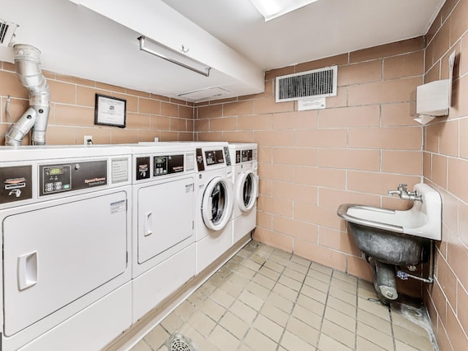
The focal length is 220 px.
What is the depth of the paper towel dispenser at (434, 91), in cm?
135.3
